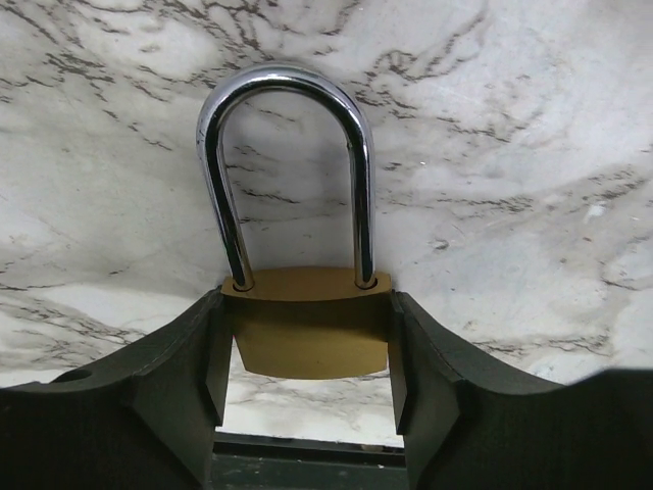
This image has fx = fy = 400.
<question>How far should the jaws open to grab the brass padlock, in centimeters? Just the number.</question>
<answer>4.7</answer>
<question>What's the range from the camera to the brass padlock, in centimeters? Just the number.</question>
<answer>13.5</answer>
